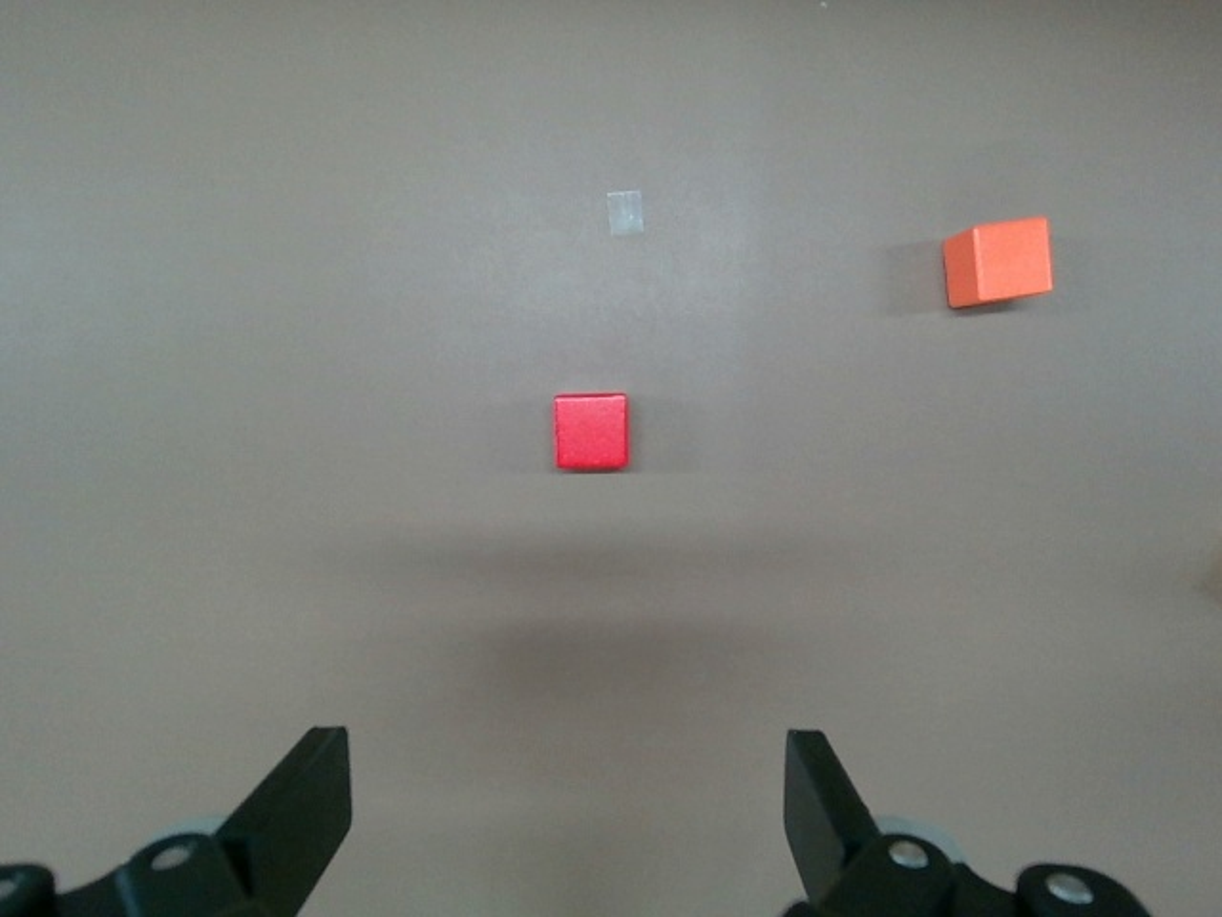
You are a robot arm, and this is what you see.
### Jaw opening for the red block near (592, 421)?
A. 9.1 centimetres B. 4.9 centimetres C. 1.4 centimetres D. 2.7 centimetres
B. 4.9 centimetres

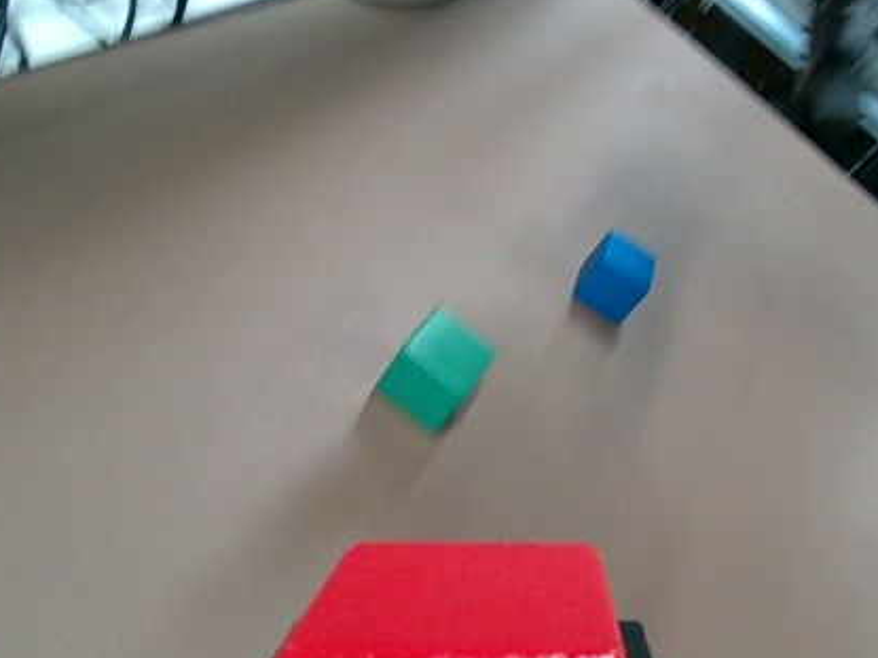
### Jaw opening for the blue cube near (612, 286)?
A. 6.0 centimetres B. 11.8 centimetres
A. 6.0 centimetres

